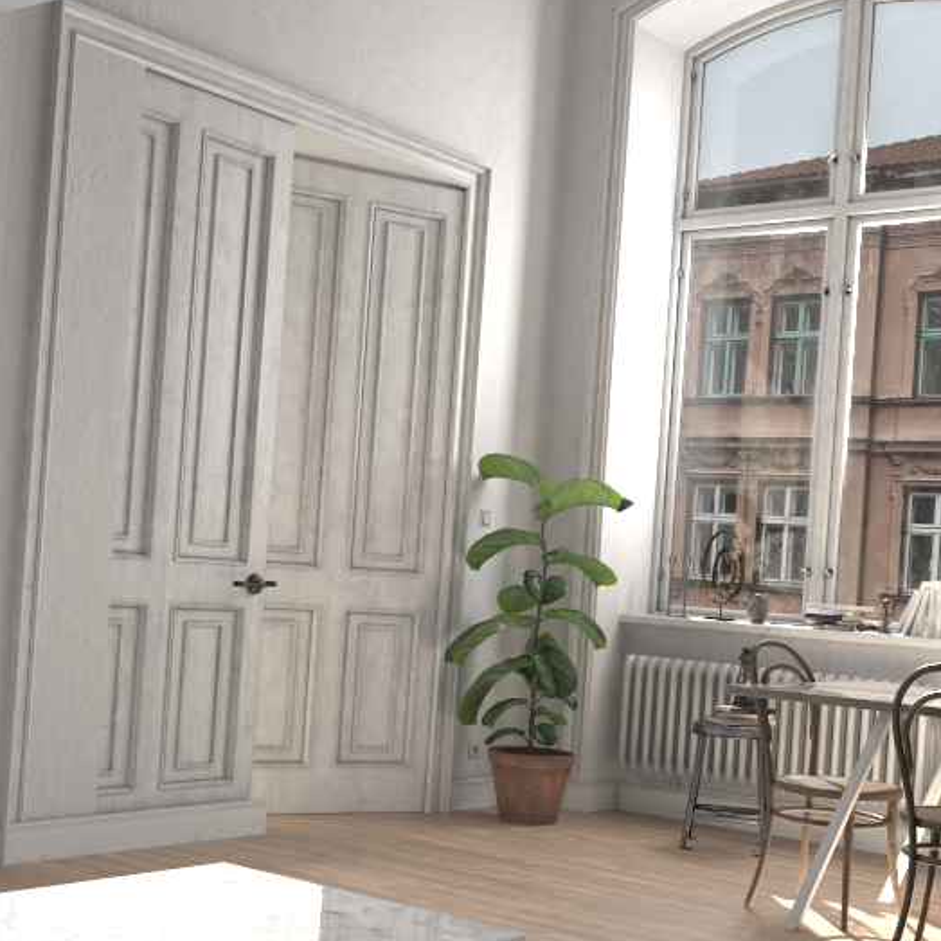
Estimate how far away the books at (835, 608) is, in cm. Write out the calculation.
Edges: (803, 608), (876, 608)
Actual size ≈ 32.3 cm
Apparent size = 876 − 803 = 73 px
Focal length ≈ 1600 px
Depth = focal length × actual size / apparent size = 1600 × 32.3 / 73 = 707.9 cm
